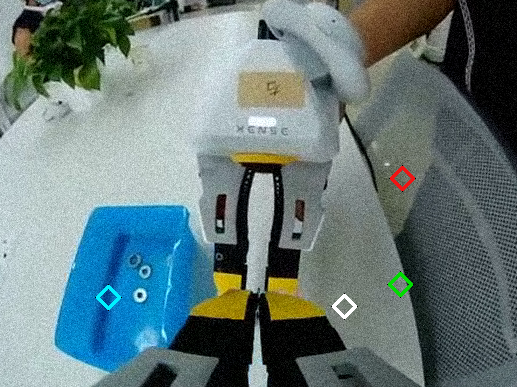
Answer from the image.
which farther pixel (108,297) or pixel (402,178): pixel (402,178)
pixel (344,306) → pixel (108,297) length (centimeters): 25
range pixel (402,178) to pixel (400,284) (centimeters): 17
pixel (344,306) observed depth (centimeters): 21
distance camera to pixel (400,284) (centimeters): 21
